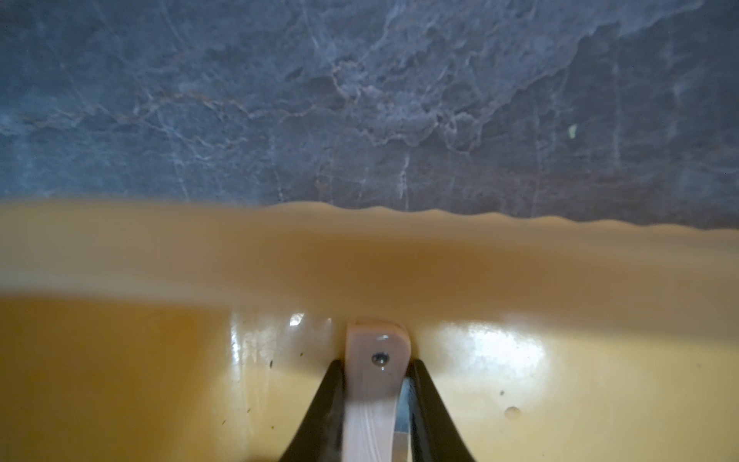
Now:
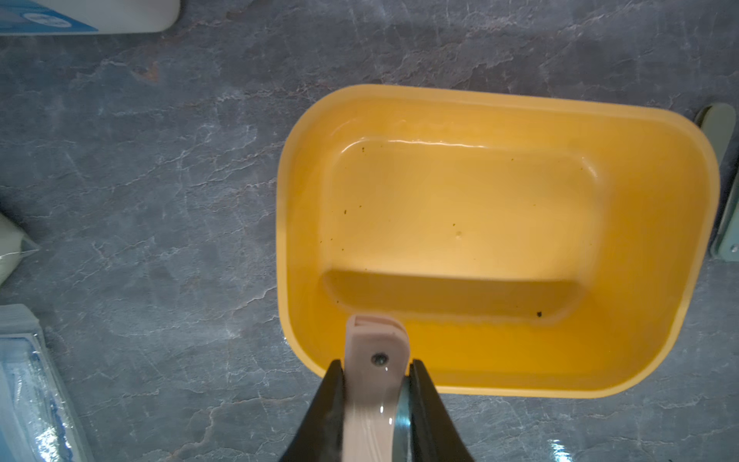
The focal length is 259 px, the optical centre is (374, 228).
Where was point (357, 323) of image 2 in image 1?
moved
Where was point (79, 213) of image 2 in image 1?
out of view
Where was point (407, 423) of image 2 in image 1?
moved
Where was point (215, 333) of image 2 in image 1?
out of view
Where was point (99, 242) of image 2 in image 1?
out of view
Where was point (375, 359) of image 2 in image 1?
moved
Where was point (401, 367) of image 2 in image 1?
on the gripper
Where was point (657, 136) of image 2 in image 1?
out of view
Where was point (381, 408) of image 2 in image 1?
moved
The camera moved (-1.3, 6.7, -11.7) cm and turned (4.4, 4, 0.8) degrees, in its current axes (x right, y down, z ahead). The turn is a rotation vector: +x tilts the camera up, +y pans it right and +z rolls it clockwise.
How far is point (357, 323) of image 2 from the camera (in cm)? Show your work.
Match in image 1: it moved, so can't triangulate
Depth by eye ≈ 8.2 cm
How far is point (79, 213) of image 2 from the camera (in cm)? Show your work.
Match in image 1: out of view, so can't triangulate
Depth by eye ≈ 20.1 cm
